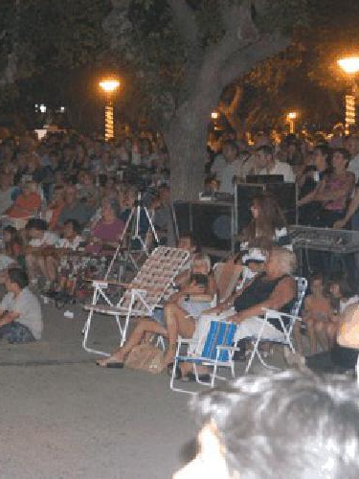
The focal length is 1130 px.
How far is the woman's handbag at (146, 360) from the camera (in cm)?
893.0
